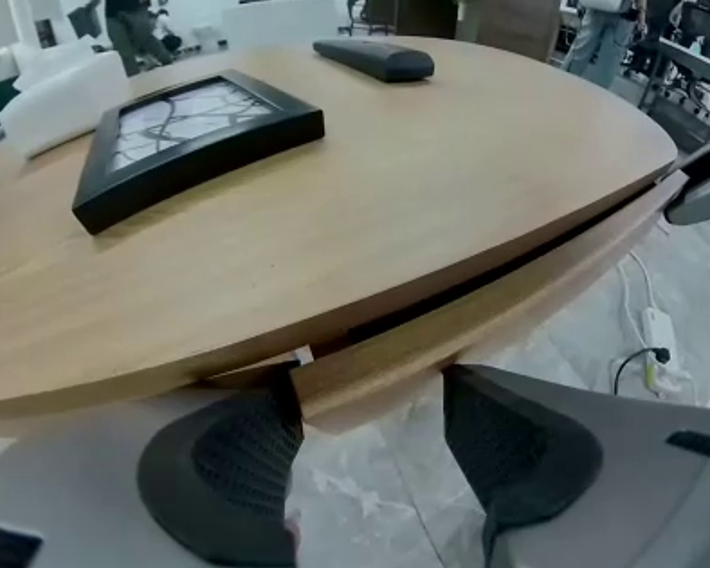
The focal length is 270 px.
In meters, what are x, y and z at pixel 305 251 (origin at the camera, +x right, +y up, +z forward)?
(-0.015, 0.009, 0.078)

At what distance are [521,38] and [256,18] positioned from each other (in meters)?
1.56

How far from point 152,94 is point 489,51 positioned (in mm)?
487

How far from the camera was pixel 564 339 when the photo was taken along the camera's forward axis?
501mm

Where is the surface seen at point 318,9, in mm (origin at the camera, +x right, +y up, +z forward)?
(-282, 1746, 1196)

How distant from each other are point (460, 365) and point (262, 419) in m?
0.07

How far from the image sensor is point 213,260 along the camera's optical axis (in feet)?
0.25

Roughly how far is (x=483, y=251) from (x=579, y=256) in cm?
6.4

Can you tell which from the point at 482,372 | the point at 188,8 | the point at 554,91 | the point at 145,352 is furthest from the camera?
the point at 188,8

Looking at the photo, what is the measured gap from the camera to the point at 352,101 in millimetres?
146

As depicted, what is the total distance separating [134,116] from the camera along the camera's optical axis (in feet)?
0.43

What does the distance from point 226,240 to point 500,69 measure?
1.154ft

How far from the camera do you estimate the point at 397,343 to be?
85 mm

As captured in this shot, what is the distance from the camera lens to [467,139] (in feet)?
0.38

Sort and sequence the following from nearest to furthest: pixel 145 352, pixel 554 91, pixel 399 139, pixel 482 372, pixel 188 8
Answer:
pixel 145 352 < pixel 482 372 < pixel 399 139 < pixel 554 91 < pixel 188 8

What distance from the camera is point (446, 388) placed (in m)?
0.10

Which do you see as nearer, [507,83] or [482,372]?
[482,372]

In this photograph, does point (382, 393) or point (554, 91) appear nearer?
point (382, 393)

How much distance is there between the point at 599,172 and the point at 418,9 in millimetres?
1749

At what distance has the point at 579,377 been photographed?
452 mm

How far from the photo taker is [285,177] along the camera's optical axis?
99 millimetres

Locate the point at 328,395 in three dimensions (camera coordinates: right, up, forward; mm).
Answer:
(-8, -34, 81)
